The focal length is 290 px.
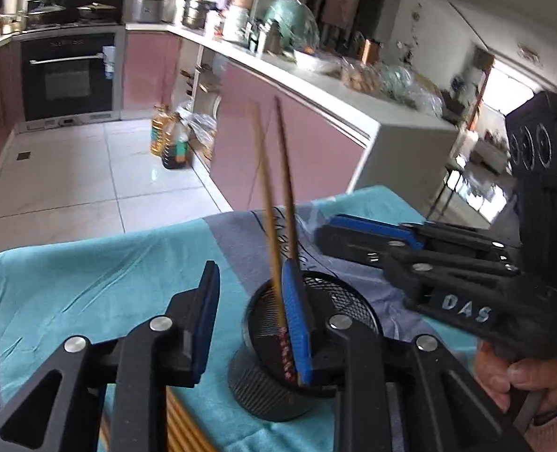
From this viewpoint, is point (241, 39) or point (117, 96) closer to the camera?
point (241, 39)

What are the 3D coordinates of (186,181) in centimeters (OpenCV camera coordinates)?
(-54.9, -26.2, 165.9)

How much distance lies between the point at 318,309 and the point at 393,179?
0.81 m

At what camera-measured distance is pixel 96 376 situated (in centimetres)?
6.4

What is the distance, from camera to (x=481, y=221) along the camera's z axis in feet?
10.48

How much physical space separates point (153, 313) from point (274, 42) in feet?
4.21

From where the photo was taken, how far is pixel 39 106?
1495 mm

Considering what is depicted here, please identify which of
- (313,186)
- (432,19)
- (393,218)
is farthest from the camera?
(432,19)

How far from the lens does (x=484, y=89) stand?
4582 mm

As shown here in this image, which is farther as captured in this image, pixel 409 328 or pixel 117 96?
pixel 117 96

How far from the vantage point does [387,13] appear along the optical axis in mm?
3358

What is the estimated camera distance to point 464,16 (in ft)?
11.70

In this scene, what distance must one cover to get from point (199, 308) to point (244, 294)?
7.97 inches

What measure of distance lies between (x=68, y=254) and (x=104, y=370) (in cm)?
23.8

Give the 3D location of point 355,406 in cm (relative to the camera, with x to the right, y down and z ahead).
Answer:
(1.9, 4.2, 5.6)

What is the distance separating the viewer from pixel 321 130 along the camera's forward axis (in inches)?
30.95

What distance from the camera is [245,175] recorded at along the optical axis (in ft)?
4.00
